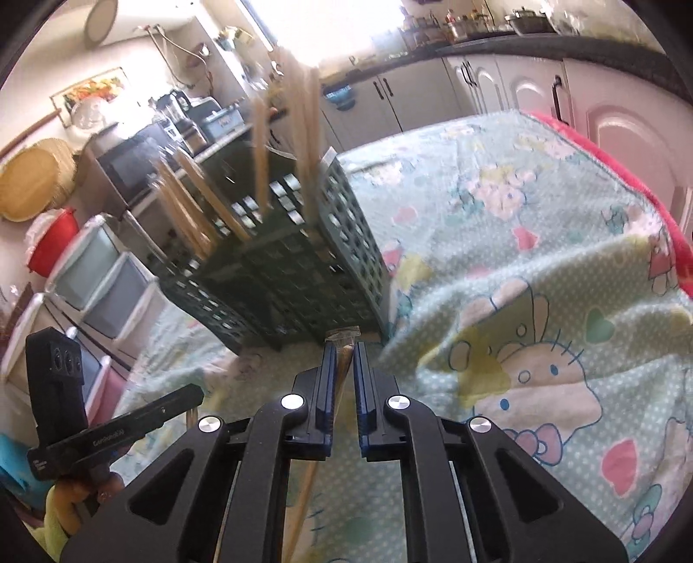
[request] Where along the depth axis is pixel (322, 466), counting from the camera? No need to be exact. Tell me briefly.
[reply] 144 millimeters or so.
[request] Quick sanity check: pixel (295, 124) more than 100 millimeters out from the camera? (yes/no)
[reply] yes
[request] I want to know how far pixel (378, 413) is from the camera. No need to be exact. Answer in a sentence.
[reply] I'd estimate 75 millimeters.
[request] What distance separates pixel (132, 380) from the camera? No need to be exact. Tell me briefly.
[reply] 337 millimeters or so.
